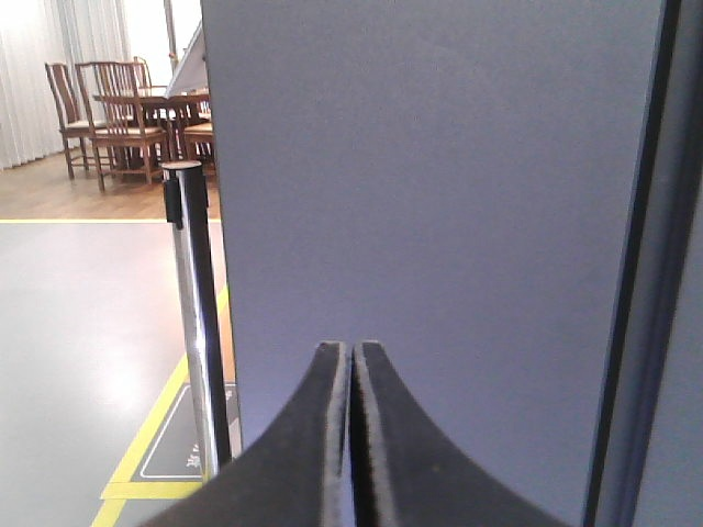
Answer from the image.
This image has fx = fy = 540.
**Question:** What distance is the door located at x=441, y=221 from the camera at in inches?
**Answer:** 19.6in.

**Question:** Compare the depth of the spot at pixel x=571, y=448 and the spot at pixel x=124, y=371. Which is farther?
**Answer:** The more distant is the spot at pixel x=124, y=371.

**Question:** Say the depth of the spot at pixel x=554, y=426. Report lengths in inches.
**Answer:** Around 22.5in.

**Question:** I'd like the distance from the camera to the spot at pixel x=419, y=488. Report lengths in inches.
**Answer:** It's about 2.6in away.

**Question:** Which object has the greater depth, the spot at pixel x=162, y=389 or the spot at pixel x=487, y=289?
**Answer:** The spot at pixel x=162, y=389 is more distant.

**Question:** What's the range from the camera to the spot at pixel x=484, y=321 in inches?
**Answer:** Approximately 20.9in.

